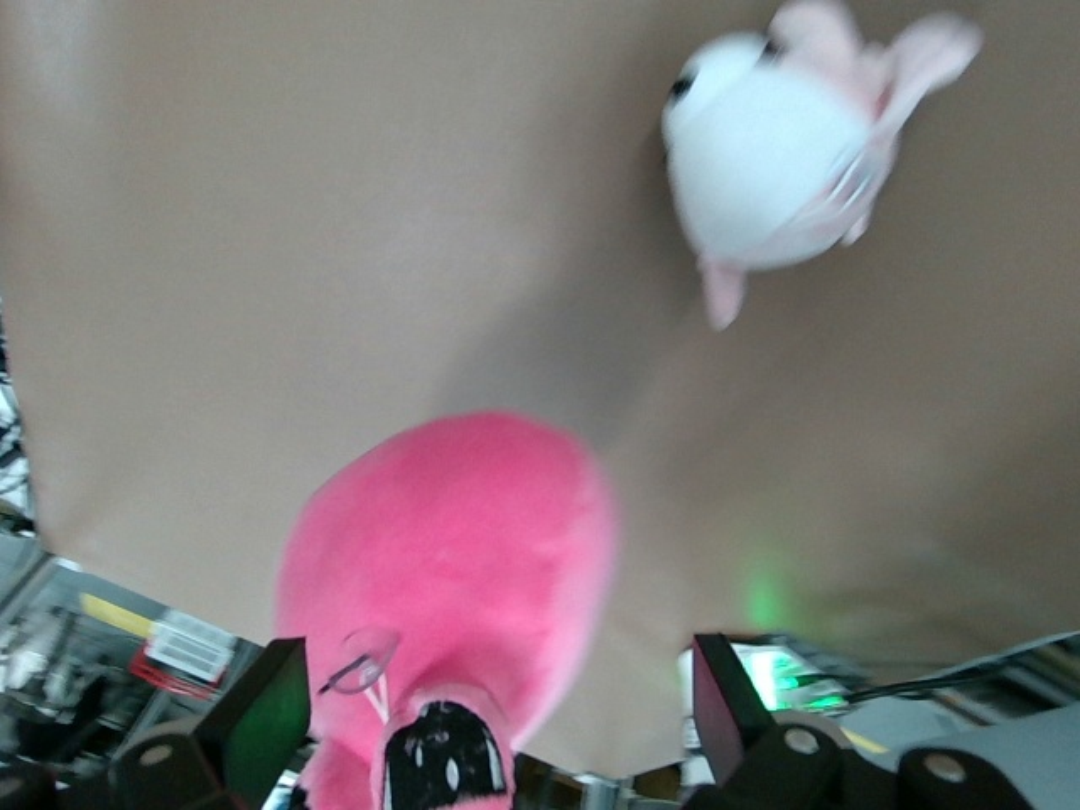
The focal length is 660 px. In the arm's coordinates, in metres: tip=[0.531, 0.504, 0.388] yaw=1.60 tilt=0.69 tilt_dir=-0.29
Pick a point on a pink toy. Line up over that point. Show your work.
Pink toy: at (448, 564)
Where the gripper would land: (660, 108)
Error right in the picture ≈ -0.050 m
Error up in the picture ≈ -0.090 m
Picture right, in the arm's axes = (cos(yaw), sin(yaw)) = (cos(1.60), sin(1.60)) = (-0.029, 1.000)
Picture up, in the arm's axes = (-sin(yaw), cos(yaw)) = (-1.000, -0.029)
Move = error right × picture right + error up × picture up = -0.050 × (-0.029, 1.000) + (-0.090) × (-1.000, -0.029) = (0.091, -0.047) m
Target = tip + move = (0.531, 0.504) + (0.091, -0.047) = (0.622, 0.457) m
Length of the move = √(0.091² + (-0.047)²) = 0.102 m
Lined up to begin with (within 0.02 m)? 0.102 ≥ 0.02, so no
